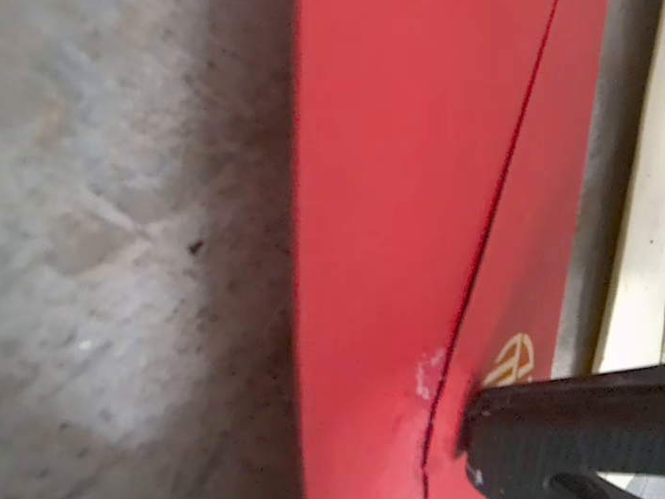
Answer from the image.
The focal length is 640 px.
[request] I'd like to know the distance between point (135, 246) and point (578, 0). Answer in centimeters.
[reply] Approximately 10.6 cm
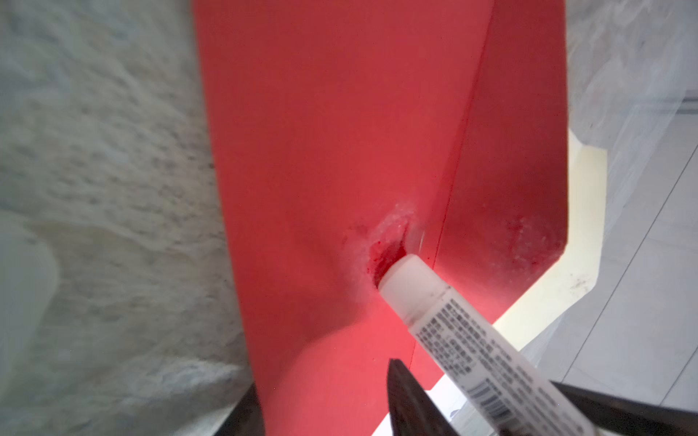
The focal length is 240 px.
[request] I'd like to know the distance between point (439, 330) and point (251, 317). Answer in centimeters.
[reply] Approximately 6.9 cm
